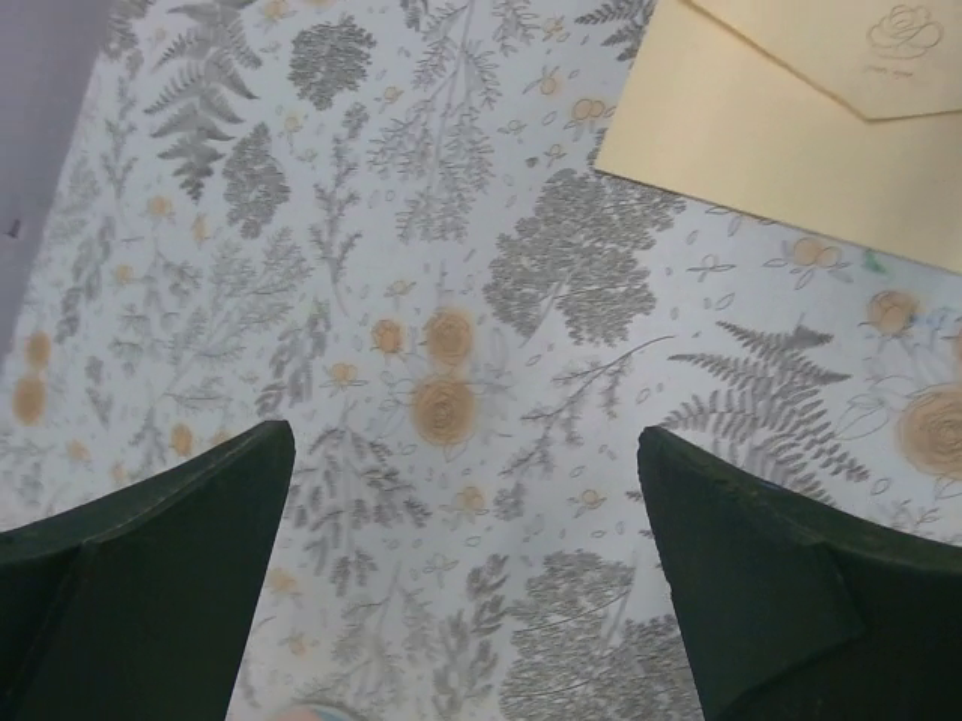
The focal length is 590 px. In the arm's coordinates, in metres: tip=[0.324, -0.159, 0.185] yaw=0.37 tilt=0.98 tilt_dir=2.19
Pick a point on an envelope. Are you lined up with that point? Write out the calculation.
Envelope: pixel (809, 113)
Where the gripper would land if lowered straight down: (580, 417)
Gap right in the picture ≈ 0.108 m
Gap up in the picture ≈ 0.141 m
Picture right, in the arm's axes = (cos(yaw), sin(yaw)) = (cos(0.37), sin(0.37)) = (0.932, 0.362)
Picture up, in the arm's axes = (-sin(yaw), cos(yaw)) = (-0.362, 0.932)
Move = gap right × picture right + gap up × picture up = 0.108 × (0.932, 0.362) + 0.141 × (-0.362, 0.932) = (0.050, 0.171) m
Goal = tip + move = (0.324, -0.159) + (0.050, 0.171) = (0.374, 0.012) m
Distance to move = √(0.050² + 0.171²) = 0.178 m
Lined up (within 0.02 m)? 0.178 ≥ 0.02, so no
